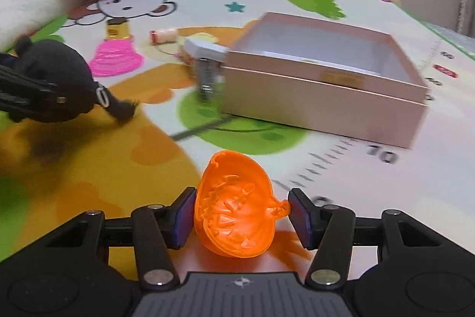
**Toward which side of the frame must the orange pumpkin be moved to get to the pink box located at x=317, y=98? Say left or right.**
Right

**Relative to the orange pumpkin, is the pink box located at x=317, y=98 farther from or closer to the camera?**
Farther

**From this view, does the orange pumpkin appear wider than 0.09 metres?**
No

